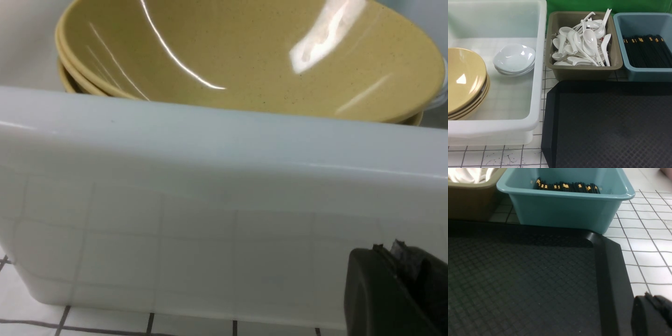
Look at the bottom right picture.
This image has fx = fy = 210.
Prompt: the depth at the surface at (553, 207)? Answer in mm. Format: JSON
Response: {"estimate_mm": 368}

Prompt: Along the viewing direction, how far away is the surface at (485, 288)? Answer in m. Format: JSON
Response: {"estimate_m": 0.28}

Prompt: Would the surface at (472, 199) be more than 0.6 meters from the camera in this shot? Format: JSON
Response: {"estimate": false}

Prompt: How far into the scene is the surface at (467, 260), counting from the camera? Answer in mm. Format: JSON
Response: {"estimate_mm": 326}

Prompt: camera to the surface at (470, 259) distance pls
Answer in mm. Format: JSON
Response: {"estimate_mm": 329}

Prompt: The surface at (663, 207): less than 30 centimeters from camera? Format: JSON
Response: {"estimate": false}

